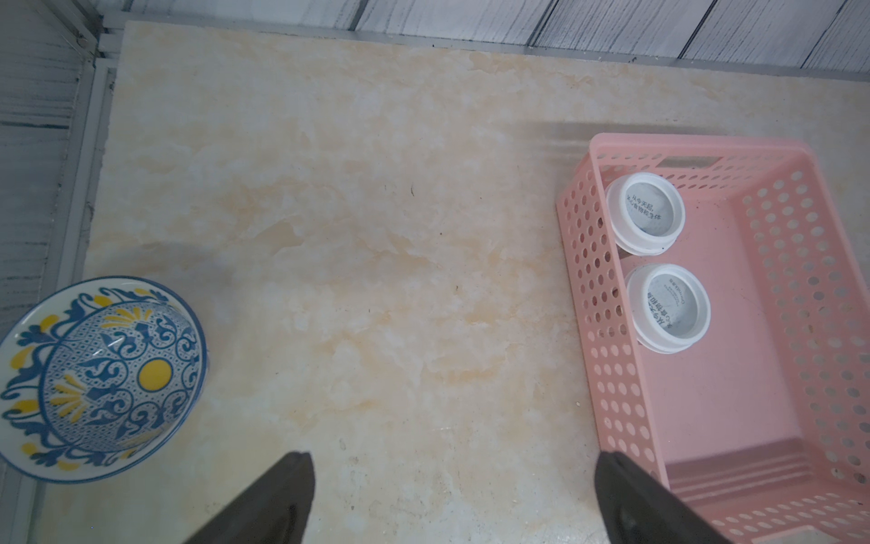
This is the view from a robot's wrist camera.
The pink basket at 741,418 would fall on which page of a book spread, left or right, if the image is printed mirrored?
left
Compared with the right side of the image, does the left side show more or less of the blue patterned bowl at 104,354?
more
